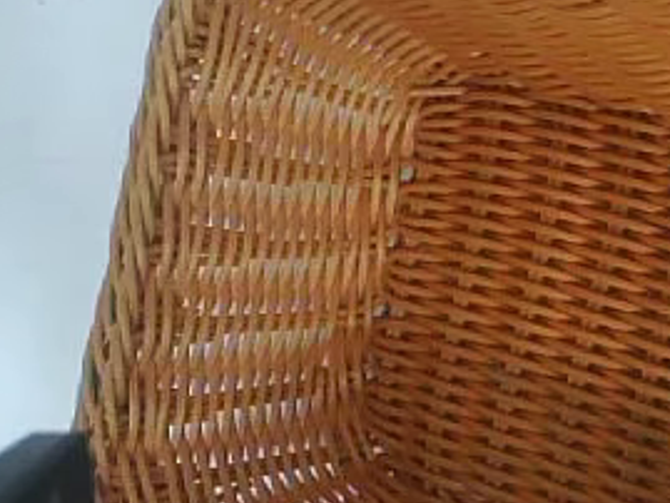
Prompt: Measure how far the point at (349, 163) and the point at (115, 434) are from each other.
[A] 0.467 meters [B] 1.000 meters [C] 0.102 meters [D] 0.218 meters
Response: C

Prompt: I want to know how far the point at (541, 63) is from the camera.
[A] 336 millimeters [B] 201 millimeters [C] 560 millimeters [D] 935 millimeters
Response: A

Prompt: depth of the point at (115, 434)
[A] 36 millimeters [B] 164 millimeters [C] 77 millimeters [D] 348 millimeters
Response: D

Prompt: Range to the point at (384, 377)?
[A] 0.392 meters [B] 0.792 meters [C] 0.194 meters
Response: A

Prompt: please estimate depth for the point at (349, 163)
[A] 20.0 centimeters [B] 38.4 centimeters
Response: B

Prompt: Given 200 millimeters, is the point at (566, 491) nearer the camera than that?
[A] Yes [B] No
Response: B

